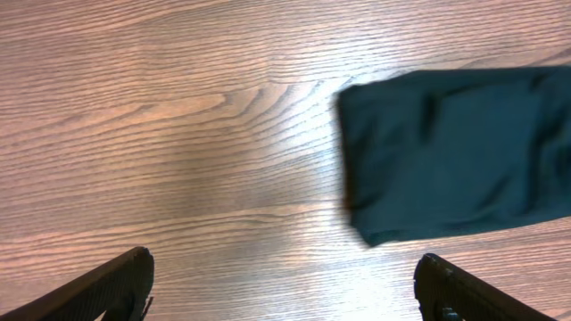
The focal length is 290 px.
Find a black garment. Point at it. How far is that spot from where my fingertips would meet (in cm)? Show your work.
Where the fingertips would meet: pixel (283, 263), depth ≈ 9.5 cm
Black garment: pixel (457, 134), depth ≈ 29.7 cm
Forward = object depth − fingertip depth = 29.7 − 9.5 = 20.2 cm
Right of the fingertips ≈ 17.7 cm
Down from the fingertips ≈ -6.2 cm
Distance = √(forward² + right² + down²) = √(20.2² + 17.7² + (-6.2)²) = 27.6 cm
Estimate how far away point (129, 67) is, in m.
0.292
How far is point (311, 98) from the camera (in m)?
0.297
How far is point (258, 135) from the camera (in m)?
0.299
